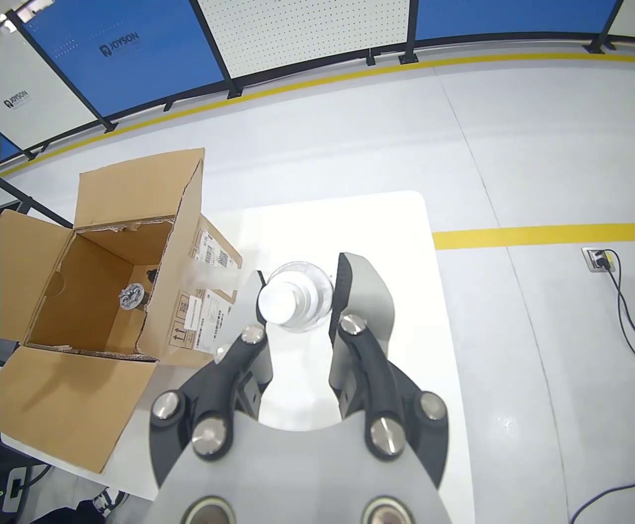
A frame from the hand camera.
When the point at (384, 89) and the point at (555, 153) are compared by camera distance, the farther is the point at (384, 89).
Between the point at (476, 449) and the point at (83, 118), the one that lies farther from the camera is the point at (83, 118).
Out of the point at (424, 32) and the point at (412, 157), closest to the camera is the point at (412, 157).
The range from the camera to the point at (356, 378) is 0.08 metres.
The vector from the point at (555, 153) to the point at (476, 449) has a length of 1.53 metres.
